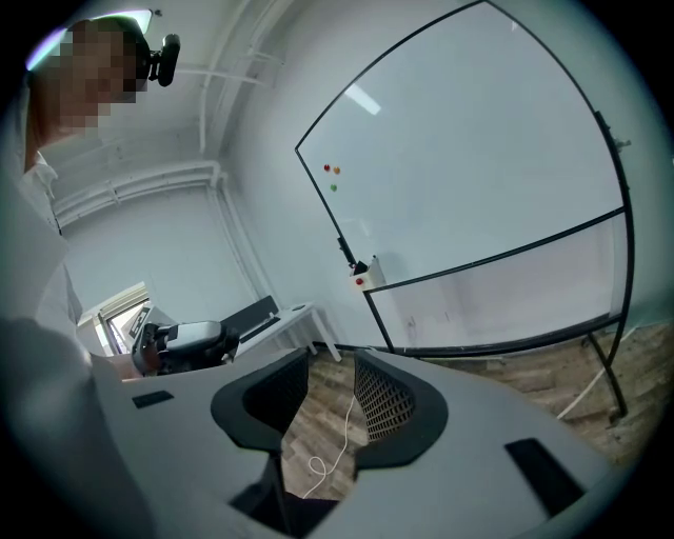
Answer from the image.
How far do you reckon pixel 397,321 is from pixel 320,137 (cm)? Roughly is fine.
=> approximately 132 cm
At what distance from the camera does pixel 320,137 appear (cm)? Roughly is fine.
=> approximately 63 cm
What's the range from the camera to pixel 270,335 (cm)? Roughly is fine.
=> approximately 125 cm
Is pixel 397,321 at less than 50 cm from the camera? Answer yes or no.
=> no
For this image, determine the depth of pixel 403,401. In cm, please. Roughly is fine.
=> approximately 6 cm
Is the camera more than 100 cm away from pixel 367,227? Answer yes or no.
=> no
